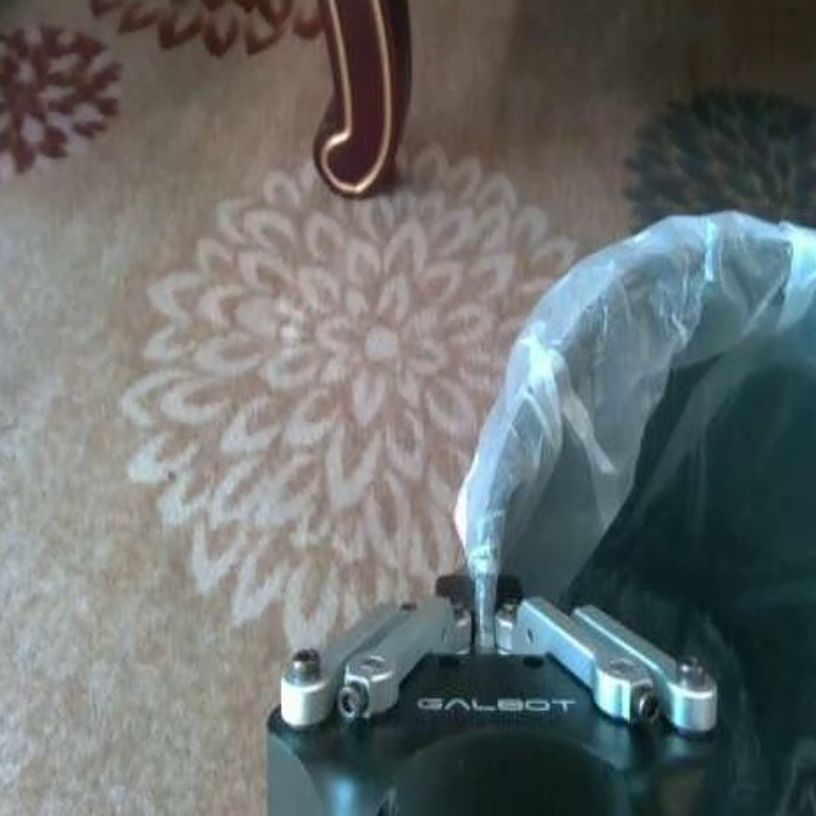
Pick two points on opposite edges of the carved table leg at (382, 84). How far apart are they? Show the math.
Physical size ≈ 7.3 cm
Opposite edges: (333, 84), (411, 85)
Size in pixels = √((411 - 333)² + (85 - 84)²) = 78 px
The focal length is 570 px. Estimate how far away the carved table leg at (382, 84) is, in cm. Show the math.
Distance from the camera = focal length · physical size / size in pixels = 570 · 7.3 / 78 = 53.3 cm
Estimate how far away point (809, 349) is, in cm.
22.0
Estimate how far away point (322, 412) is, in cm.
50.5
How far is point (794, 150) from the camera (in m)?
0.684
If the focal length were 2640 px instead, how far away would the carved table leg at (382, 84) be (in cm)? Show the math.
Distance from the camera = focal length · physical size / size in pixels = 2640 · 7.3 / 78 = 247.1 cm
